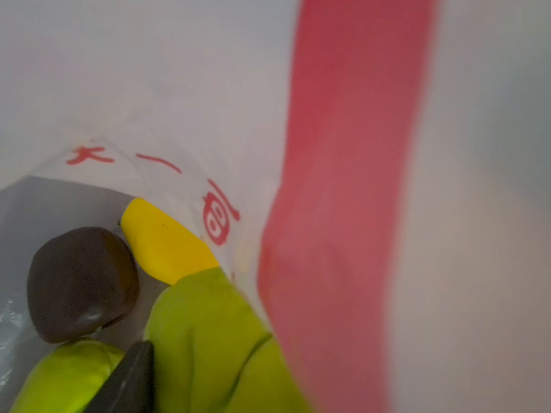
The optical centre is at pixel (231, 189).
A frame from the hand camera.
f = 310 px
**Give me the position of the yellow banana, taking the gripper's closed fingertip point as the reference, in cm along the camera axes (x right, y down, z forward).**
-4.2, -2.0, 8.4

